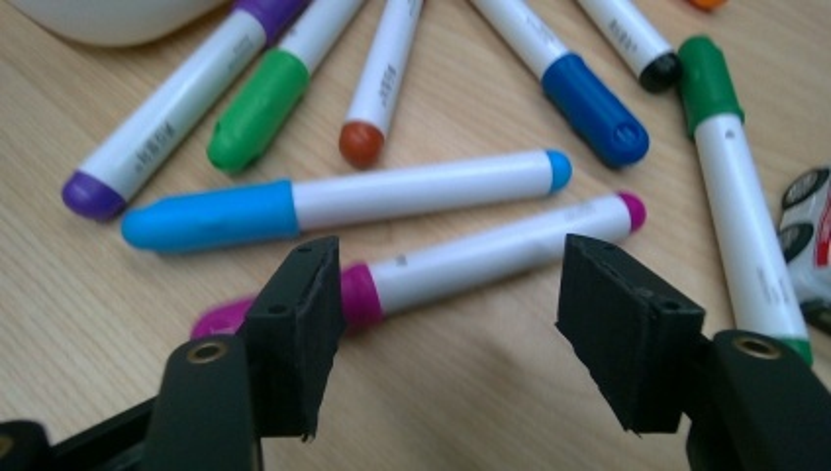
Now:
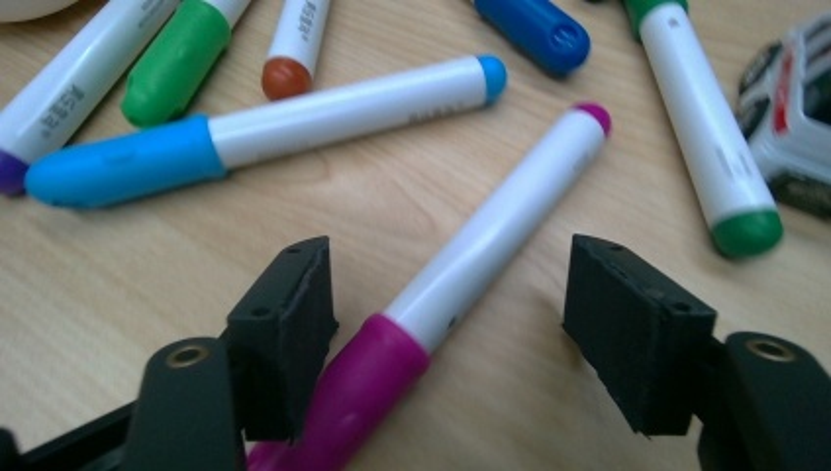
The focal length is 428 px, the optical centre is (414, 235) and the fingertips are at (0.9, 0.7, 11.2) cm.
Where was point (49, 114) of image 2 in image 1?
[144, 150]
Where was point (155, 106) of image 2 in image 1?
[238, 153]
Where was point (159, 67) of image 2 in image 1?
[245, 117]
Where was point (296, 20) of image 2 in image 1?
[378, 85]
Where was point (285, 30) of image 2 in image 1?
[365, 93]
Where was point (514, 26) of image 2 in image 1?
[579, 114]
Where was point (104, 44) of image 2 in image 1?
[198, 83]
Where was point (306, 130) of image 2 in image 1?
[380, 200]
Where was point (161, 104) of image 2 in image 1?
[243, 151]
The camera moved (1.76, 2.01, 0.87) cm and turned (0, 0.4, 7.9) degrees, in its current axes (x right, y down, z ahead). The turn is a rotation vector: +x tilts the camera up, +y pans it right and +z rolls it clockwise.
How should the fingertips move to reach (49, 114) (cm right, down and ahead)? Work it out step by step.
Same point in image 1: (144, 150)
Lens distortion: small
With the camera's turn undone = (144, 150) rotated by (0, -0.4, -7.9) degrees = (131, 188)
Disparity in x = 131 - 49 = 82 px
Pixels from centre = 131 - 414 = -283 px
Depth = (focal length · move right - pixels from centre · move ahead) / disparity = (428 · 1.76 - (-283) · 0.87) / 82 = (753.28 - (-246.21)) / 82 = 999.49 / 82 = 12.2 cm
Right of the camera = (x - centre x) · depth / focal length = (49 - 414) · 12.2 / 428 = -10.4 cm
Down from the camera = (y - centre y) · depth / focal length = (114 - 235) · 12.2 / 428 = -3.4 cm
From the fingertips = (right, down, depth) - fingertips = (-10.4, -3.4, 12.2) - (0.9, 0.7, 11.2) = (-11.3, -4.1, 1.0) cm
Between the fingers? no
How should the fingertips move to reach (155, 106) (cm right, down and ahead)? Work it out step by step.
Same point in image 1: (238, 153)
Lens distortion: small
With the camera's turn undone = (238, 153) rotated by (0, -0.4, -7.9) degrees = (225, 178)
Disparity in y = 178 - 106 = 72 px
Pixels from centre = 178 - 235 = -57 px
Depth = (focal length · move down - pixels from centre · move ahead) / disparity = (428 · 2.01 - (-57) · 0.87) / 72 = (860.28 - (-49.59)) / 72 = 909.87 / 72 = 12.6 cm
Right of the camera = (x - centre x) · depth / focal length = (155 - 414) · 12.6 / 428 = -7.6 cm
Down from the camera = (y - centre y) · depth / focal length = (106 - 235) · 12.6 / 428 = -3.8 cm
From the fingertips = (right, down, depth) - fingertips = (-7.6, -3.8, 12.6) - (0.9, 0.7, 11.2) = (-8.5, -4.5, 1.4) cm
Between the fingers? no
